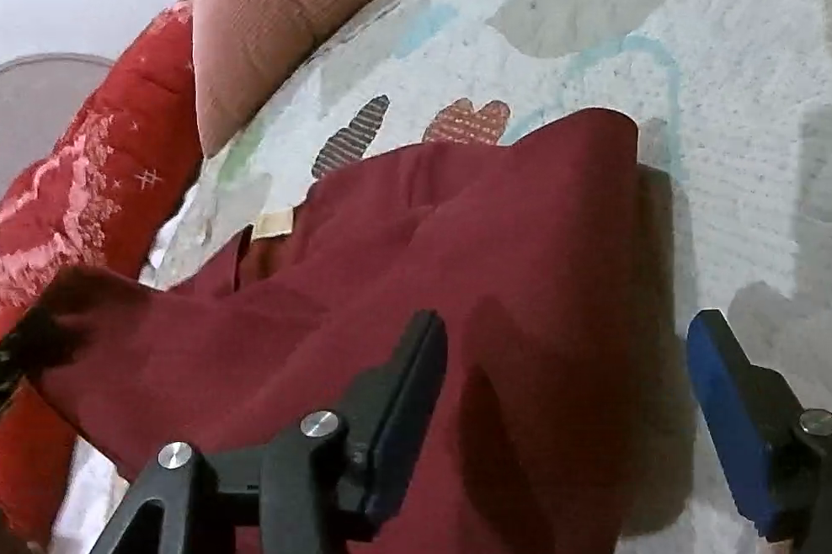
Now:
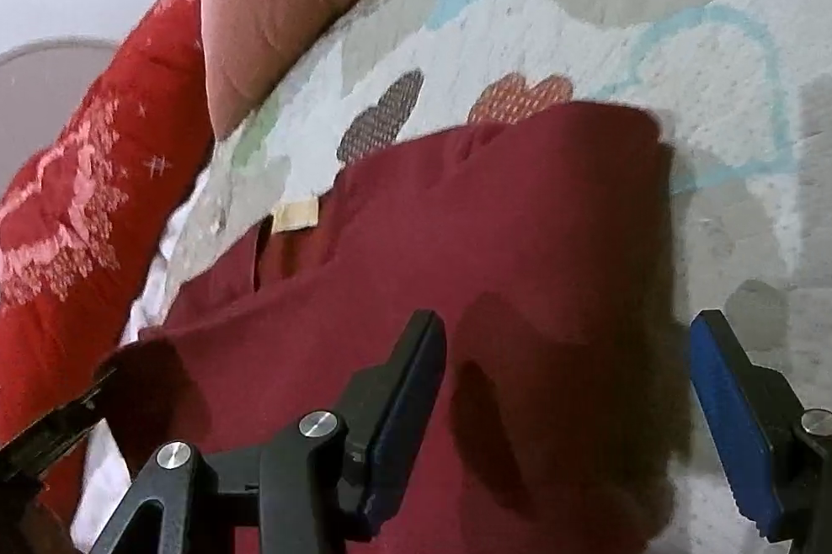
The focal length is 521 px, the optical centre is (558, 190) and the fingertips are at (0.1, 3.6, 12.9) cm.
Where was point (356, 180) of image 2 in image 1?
[328, 192]
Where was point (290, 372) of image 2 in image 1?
[272, 374]
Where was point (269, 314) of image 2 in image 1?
[247, 317]
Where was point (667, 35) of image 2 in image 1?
[590, 64]
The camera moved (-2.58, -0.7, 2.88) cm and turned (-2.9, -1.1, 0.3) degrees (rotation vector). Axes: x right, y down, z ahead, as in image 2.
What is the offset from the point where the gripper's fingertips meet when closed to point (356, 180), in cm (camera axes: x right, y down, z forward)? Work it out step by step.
In image 1: (328, 192)
Lens distortion: too large to triangulate
Depth ≈ 26.7 cm
Right of the camera ≈ -10.9 cm
Down from the camera ≈ -0.5 cm
From the fingertips = (right, down, depth) - fingertips = (-10.9, -0.5, 26.7) - (0.1, 3.6, 12.9) = (-11.0, -4.1, 13.8) cm
Between the fingers? no
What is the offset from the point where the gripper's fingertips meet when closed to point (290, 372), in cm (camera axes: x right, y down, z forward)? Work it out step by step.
In image 1: (272, 374)
Lens distortion: too large to triangulate
Depth ≈ 19.1 cm
Right of the camera ≈ -11.4 cm
Down from the camera ≈ 7.8 cm
From the fingertips = (right, down, depth) - fingertips = (-11.4, 7.8, 19.1) - (0.1, 3.6, 12.9) = (-11.5, 4.2, 6.2) cm
Between the fingers? no
